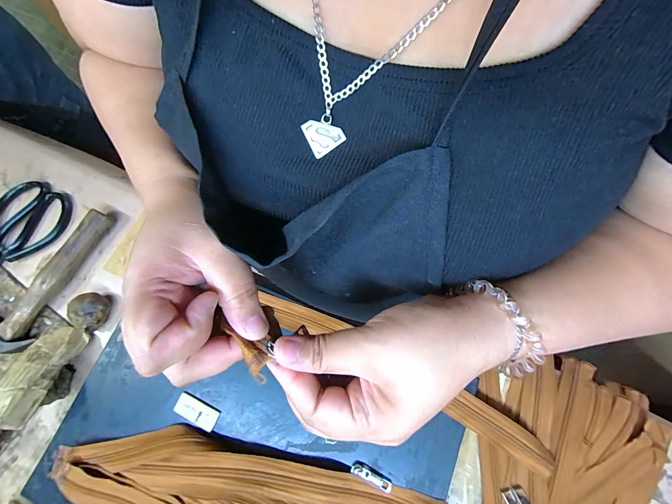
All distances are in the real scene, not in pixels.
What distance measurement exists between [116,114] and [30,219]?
0.305 m

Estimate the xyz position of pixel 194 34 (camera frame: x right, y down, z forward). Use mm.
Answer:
(-75, -115, 156)

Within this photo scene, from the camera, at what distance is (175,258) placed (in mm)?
163

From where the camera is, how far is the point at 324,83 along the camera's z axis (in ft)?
0.505

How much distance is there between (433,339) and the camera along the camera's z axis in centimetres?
15.4

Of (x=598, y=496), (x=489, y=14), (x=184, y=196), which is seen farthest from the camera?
(x=598, y=496)

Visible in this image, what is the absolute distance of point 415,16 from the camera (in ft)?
0.430

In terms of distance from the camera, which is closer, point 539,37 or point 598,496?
point 539,37

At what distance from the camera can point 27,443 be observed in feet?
1.111

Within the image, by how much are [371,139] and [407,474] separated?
321 millimetres

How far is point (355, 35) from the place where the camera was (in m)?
0.143

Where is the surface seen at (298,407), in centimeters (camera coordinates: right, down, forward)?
(-2.1, 8.8, 16.7)

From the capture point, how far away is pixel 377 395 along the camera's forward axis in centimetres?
15.8

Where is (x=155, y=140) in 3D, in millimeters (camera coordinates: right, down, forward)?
(-132, -81, 215)

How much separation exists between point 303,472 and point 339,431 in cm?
18.1

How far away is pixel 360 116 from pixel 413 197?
0.172 ft

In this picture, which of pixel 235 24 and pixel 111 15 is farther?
pixel 111 15

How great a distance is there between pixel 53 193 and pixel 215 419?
393 mm

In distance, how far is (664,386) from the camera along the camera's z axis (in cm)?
44.9

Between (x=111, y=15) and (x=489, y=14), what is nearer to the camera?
(x=489, y=14)

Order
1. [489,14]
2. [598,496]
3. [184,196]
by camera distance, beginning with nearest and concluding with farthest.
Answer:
[489,14] < [184,196] < [598,496]

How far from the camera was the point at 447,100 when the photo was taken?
0.441 ft

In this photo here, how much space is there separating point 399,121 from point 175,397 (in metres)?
0.358
